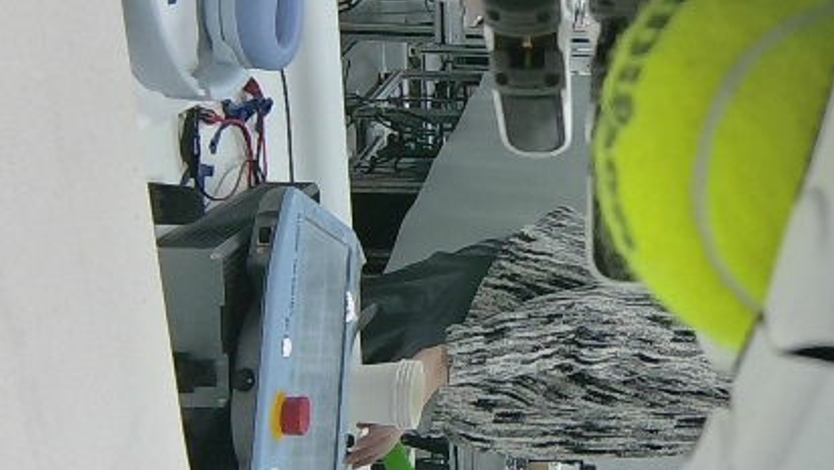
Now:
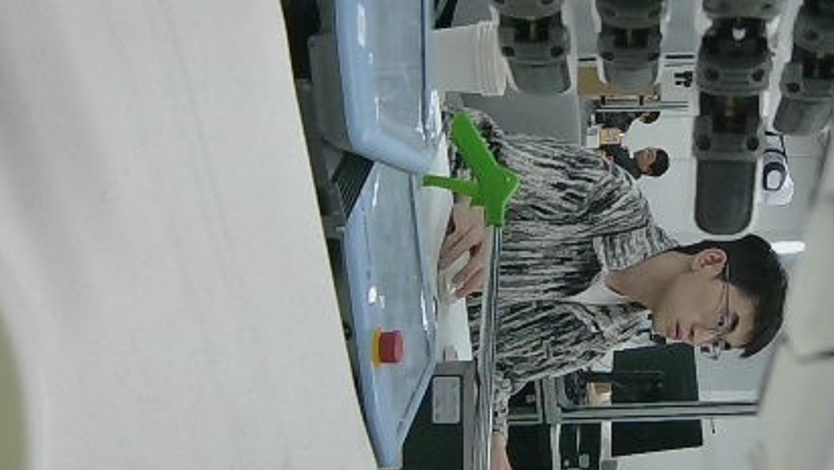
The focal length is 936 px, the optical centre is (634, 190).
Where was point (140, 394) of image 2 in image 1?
out of view
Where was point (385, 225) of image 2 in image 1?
out of view
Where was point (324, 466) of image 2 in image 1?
out of view
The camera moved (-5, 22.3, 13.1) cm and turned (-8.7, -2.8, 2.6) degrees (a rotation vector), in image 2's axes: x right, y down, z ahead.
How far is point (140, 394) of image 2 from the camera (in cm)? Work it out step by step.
Match in image 1: out of view, so can't triangulate
Estimated depth ≈ 35.5 cm
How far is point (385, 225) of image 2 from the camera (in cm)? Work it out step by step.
Match in image 1: out of view, so can't triangulate
Estimated depth ≈ 86.1 cm
